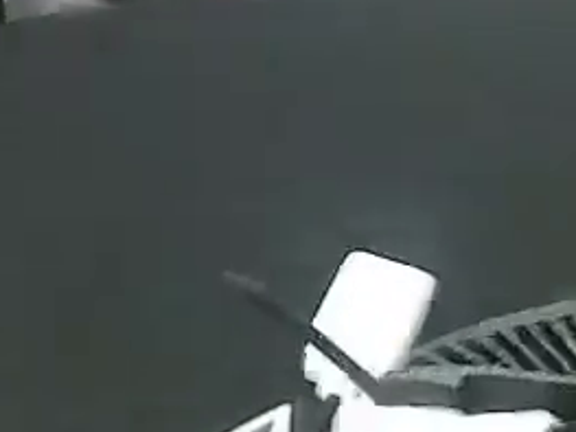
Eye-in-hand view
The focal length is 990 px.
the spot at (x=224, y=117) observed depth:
0.464 meters.
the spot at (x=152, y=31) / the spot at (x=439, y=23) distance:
0.149 meters.
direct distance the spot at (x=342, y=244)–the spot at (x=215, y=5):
0.201 meters.
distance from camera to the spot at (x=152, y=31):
0.522 meters.
